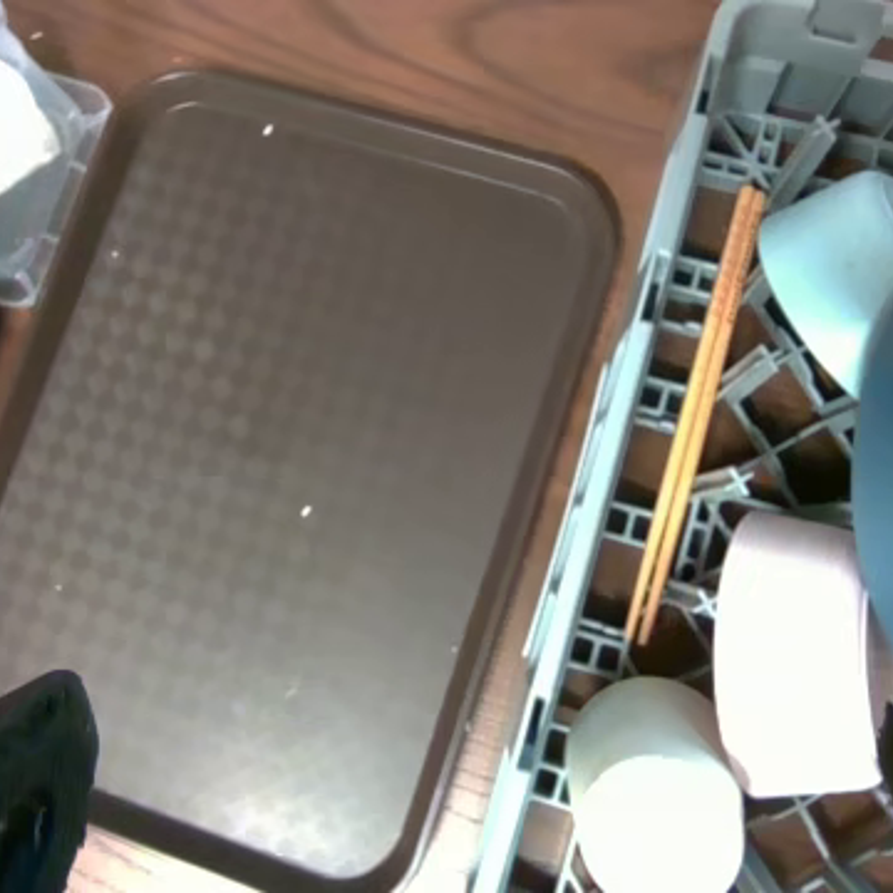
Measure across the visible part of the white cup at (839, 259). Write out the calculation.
Actual size ≈ 7.6 cm
Edge pixels: (797, 333), (888, 177)
Size in the image = √((888 - 797)² + (333 - 177)²) = 181 px
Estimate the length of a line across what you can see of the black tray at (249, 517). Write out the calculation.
Actual size ≈ 41.5 cm
Edge pixels: (139, 839), (381, 114)
Size in the image = √((381 - 139)² + (839 - 114)²) = 764 px
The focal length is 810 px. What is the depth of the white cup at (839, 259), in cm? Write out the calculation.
Distance = focal length × actual size / size in the image = 810 × 7.6 / 181 = 34.0 cm
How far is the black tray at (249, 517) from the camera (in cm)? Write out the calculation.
Distance = focal length × actual size / size in the image = 810 × 41.5 / 764 = 44.0 cm
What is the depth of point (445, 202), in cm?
45.1
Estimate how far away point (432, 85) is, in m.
0.461
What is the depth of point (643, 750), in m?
0.291
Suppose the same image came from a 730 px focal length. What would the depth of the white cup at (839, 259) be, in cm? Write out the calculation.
Distance = focal length × actual size / size in the image = 730 × 7.6 / 181 = 30.7 cm
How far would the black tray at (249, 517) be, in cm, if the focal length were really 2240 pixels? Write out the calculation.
Distance = focal length × actual size / size in the image = 2240 × 41.5 / 764 = 121.7 cm
